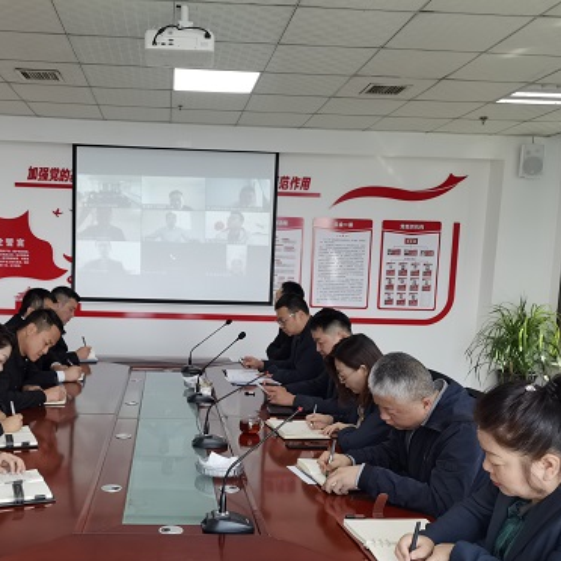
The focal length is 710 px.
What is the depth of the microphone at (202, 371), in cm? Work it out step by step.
Edge pixels: (239, 332), (204, 401)
Physical span across the view ≈ 38.4 cm
Span in pixels = √((239 - 204)² + (401 - 332)²) = 77 px
Depth = focal length × physical span / span in pixels = 710 × 38.4 / 77 = 354.1 cm
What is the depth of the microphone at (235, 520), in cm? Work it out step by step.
Edge pixels: (297, 410), (246, 534)
Physical span across the view ≈ 36.2 cm
Span in pixels = √((297 - 246)² + (534 - 410)²) = 134 px
Depth = focal length × physical span / span in pixels = 710 × 36.2 / 134 = 191.8 cm
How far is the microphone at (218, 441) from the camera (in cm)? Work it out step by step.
Edge pixels: (256, 379), (194, 448)
Physical span across the view ≈ 35.3 cm
Span in pixels = √((256 - 194)² + (448 - 379)²) = 93 px
Depth = focal length × physical span / span in pixels = 710 × 35.3 / 93 = 269.5 cm
